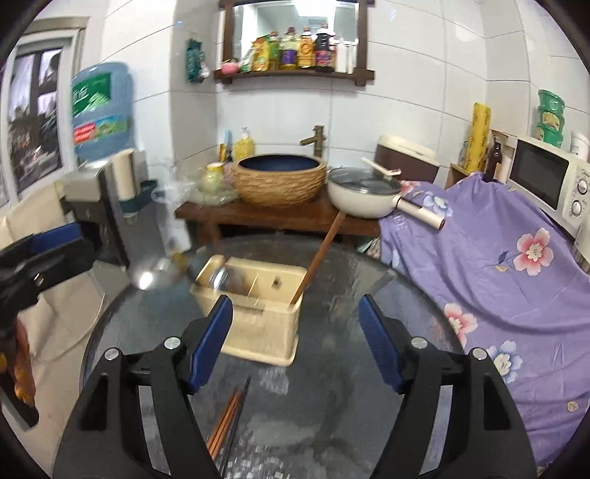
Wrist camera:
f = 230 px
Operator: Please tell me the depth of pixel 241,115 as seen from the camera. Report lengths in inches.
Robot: 40.9 inches
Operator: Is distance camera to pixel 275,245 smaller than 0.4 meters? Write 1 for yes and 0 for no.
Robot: 0
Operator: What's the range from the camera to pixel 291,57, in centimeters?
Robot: 78.2 centimeters
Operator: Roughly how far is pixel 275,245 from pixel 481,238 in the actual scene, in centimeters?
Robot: 73.1 centimeters
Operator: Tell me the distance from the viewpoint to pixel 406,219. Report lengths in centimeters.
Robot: 73.4 centimeters
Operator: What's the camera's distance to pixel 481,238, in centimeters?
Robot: 61.1 centimeters
